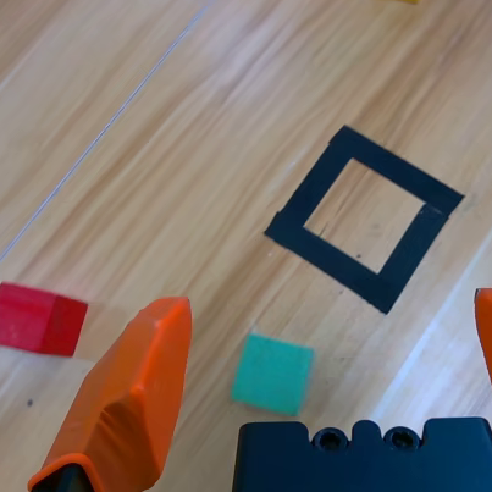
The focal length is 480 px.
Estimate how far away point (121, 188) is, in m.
0.36
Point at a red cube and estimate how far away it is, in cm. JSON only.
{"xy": [33, 320], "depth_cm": 29.9}
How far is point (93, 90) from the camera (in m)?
0.38
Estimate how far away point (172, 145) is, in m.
0.36
